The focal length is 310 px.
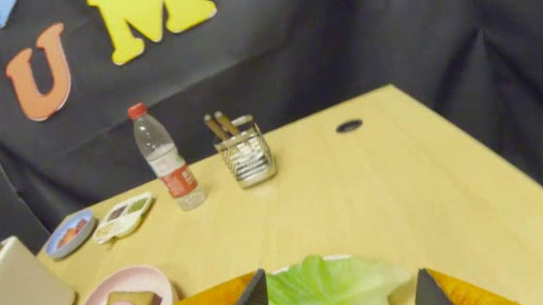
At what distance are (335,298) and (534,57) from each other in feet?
2.535

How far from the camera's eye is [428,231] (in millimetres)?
267

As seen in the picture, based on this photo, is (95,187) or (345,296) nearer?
(345,296)

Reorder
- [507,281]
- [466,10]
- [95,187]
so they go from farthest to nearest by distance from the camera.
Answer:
[95,187]
[466,10]
[507,281]

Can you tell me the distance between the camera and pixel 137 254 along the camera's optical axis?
0.484 metres

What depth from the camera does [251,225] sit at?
0.423 metres

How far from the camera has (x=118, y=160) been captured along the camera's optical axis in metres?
0.958

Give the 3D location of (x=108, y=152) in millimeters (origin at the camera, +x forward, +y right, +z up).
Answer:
(947, -569, -8)

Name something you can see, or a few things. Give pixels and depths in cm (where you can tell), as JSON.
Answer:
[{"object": "water bottle", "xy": [168, 160]}, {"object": "pale toaster", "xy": [21, 294]}, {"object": "pink plate", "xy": [157, 284], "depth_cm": 34.8}]

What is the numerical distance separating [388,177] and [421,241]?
0.136 metres

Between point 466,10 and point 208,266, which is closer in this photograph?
point 208,266

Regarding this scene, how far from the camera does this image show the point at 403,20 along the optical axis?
0.741 meters

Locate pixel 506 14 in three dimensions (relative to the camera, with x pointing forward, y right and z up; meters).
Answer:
(0.539, 0.576, 0.412)

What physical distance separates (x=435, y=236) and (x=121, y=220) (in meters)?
0.630

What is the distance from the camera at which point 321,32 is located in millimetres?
793

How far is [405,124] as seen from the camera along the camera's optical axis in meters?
0.485

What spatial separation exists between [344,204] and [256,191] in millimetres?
174

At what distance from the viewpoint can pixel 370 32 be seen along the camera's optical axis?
2.553ft
